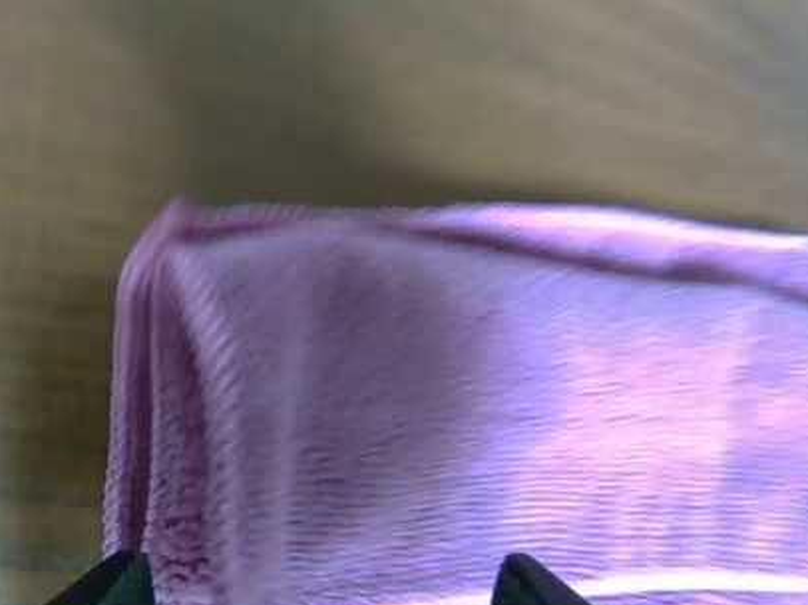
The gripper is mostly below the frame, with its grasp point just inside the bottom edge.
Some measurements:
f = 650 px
### is the cloth located at (619, 393) left of the jaws
1) Yes
2) No
2) No

### Determine the axial distance between the fingertips and the cloth located at (619, 393).
1) 18 cm
2) 27 cm
3) 7 cm
4) 11 cm
3) 7 cm

